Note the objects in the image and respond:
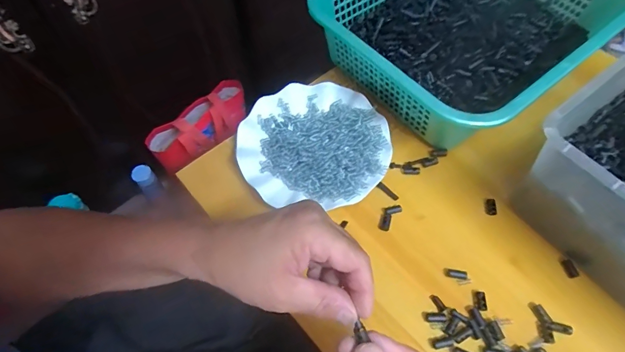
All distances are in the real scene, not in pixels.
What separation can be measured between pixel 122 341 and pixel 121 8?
0.517m

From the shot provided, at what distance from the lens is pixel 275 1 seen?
856 millimetres

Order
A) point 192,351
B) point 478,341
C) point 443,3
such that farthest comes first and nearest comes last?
point 443,3 > point 192,351 > point 478,341

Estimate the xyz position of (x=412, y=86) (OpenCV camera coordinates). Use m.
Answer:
(0.112, -0.101, 0.429)

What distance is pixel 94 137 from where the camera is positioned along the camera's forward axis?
844 millimetres

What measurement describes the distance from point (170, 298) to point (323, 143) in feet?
0.835

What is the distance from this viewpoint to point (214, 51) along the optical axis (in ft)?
2.841

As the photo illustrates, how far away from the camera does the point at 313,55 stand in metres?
1.018

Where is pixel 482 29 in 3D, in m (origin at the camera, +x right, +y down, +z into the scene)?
(0.232, -0.199, 0.518)

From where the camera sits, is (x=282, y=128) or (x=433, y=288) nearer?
(x=433, y=288)

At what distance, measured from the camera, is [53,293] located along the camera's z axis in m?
0.305

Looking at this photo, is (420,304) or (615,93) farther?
(615,93)

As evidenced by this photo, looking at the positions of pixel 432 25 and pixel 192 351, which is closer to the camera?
pixel 192 351

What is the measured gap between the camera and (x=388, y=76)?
17.83 inches

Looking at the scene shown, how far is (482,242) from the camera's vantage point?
42.0 cm

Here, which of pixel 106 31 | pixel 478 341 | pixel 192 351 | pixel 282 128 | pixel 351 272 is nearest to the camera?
pixel 351 272

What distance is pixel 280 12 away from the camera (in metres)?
0.887

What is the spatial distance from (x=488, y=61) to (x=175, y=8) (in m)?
0.552

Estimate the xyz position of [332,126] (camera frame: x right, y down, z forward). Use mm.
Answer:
(26, -62, 479)

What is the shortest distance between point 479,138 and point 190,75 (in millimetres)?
651

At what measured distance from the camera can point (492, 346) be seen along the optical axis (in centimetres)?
36.5

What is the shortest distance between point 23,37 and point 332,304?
0.606 metres

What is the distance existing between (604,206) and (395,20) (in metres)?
0.331
